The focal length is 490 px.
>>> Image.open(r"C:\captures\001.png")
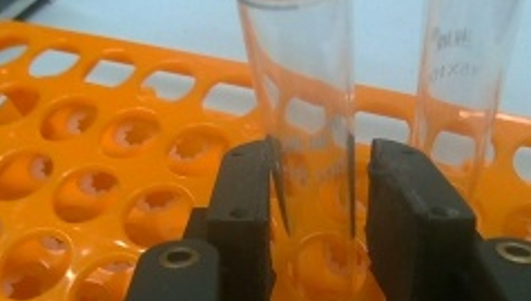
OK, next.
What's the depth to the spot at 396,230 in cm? About 8.1 cm.
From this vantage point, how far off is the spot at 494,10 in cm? About 7.2 cm.
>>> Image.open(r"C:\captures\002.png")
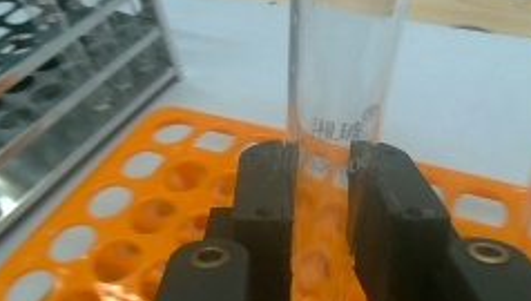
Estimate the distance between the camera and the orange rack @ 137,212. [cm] About 19.0 cm.
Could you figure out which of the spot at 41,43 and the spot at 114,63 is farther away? The spot at 114,63.
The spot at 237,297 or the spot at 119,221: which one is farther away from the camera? The spot at 119,221.
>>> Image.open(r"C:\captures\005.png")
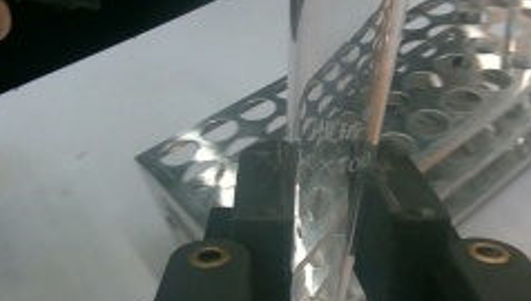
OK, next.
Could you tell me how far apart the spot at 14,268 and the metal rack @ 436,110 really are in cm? About 25.8 cm.
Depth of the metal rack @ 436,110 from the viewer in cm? About 22.6 cm.
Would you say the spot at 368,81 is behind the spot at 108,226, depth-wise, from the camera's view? No.
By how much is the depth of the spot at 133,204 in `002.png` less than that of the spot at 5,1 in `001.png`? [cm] 7.4 cm.
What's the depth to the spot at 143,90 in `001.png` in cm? About 15.5 cm.
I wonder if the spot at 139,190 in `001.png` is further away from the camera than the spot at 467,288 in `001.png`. Yes.
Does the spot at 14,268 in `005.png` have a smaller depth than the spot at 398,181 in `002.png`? No.
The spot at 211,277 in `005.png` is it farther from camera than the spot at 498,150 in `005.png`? No.
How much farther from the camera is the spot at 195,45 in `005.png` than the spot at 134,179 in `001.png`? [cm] 34.5 cm.
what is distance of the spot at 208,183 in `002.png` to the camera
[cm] About 19.5 cm.
